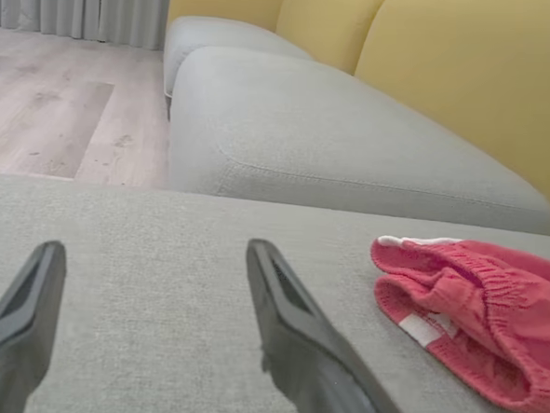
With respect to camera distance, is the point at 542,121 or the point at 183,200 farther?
the point at 542,121

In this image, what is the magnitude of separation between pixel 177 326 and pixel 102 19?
3.553m

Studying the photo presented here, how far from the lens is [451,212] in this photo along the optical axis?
73.0cm

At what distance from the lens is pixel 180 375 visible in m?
0.216

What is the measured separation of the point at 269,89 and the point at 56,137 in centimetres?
82.2

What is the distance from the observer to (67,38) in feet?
10.120

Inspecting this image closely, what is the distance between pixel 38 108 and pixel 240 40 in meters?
0.838

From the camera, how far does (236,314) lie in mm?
268

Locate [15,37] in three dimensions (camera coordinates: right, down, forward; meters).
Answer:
(-1.721, -1.159, 2.780)

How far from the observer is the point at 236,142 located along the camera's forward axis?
0.706 m

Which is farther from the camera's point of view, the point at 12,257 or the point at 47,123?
the point at 47,123

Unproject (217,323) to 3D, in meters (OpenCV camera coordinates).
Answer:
(-0.032, 0.066, 0.255)

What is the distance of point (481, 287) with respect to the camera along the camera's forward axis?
0.277 metres

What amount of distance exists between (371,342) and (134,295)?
13.8cm

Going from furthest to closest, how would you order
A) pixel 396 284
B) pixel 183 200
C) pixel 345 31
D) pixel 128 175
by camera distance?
pixel 345 31
pixel 128 175
pixel 183 200
pixel 396 284

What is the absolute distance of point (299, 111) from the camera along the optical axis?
86.7 centimetres

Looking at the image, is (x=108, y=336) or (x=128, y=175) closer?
(x=108, y=336)

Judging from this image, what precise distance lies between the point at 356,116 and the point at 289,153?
0.959 feet

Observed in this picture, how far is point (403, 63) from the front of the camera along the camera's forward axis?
4.645ft

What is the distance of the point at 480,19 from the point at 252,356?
1.124 metres

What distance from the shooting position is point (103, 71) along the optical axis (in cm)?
240.0

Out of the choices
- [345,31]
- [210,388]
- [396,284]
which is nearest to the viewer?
[210,388]

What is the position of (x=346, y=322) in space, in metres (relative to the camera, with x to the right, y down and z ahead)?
(0.041, 0.069, 0.289)
